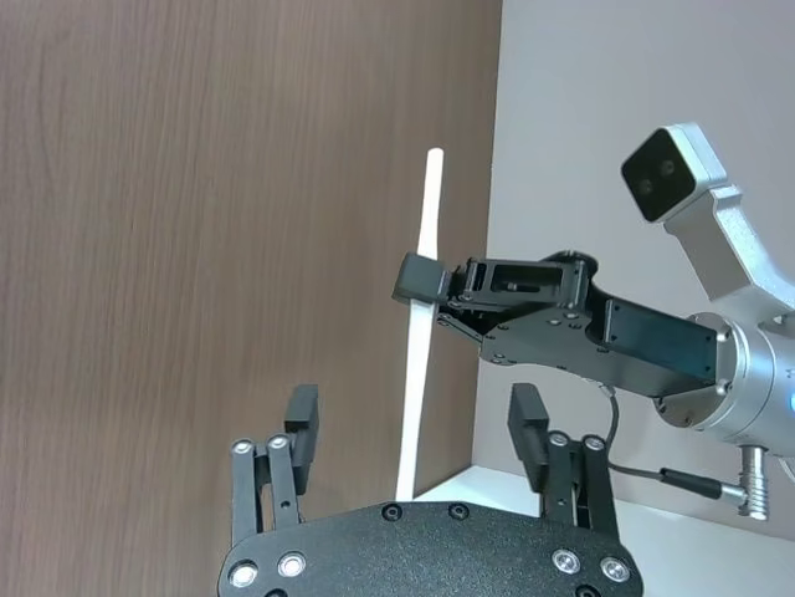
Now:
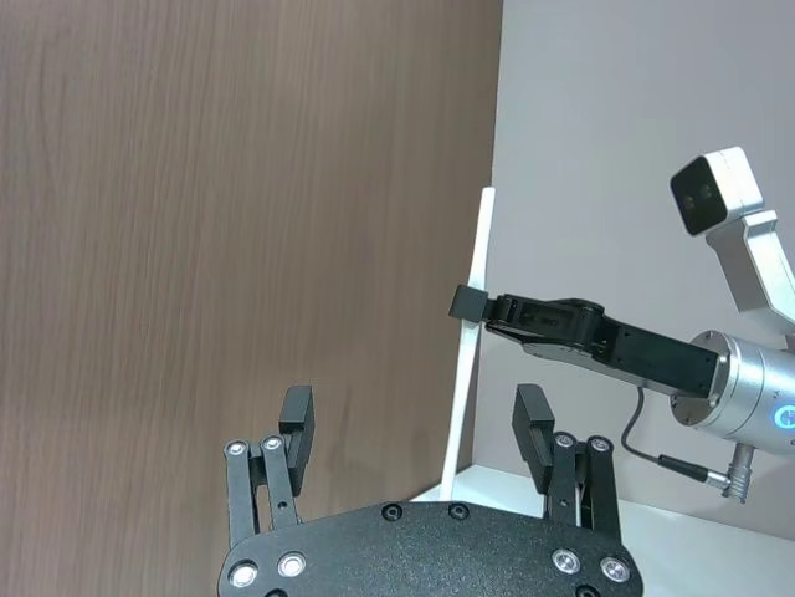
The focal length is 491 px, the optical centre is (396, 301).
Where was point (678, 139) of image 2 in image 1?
hidden
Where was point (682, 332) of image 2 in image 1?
hidden
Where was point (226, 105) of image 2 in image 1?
[226, 106]
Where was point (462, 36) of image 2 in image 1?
[462, 37]
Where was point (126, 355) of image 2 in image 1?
[125, 356]
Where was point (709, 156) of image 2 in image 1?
moved
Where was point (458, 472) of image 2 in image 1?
[459, 472]
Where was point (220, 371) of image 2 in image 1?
[220, 372]
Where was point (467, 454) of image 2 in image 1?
[467, 455]
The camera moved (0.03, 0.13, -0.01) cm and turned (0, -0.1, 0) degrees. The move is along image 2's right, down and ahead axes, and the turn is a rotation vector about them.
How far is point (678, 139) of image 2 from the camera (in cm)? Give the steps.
In image 1: hidden, so can't triangulate
Depth by eye: about 67.8 cm
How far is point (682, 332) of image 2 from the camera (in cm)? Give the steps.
In image 1: hidden, so can't triangulate
Depth by eye: about 67.0 cm
